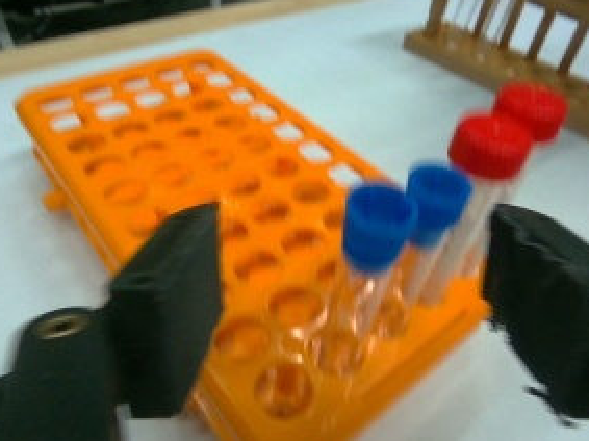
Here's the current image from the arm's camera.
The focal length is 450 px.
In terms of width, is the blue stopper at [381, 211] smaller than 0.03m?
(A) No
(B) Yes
(B)
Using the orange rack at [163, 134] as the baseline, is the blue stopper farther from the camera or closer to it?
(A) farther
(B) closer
(B)
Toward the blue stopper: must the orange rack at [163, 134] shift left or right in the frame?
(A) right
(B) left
(A)
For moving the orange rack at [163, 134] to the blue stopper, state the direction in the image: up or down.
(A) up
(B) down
(B)
